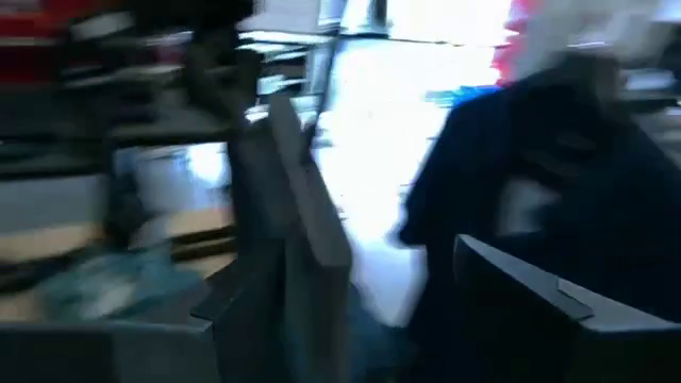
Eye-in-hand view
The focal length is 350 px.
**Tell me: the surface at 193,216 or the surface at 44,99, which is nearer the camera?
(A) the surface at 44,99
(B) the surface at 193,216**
B

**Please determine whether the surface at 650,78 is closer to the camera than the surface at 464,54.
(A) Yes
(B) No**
A

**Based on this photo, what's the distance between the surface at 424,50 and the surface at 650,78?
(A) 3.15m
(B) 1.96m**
B

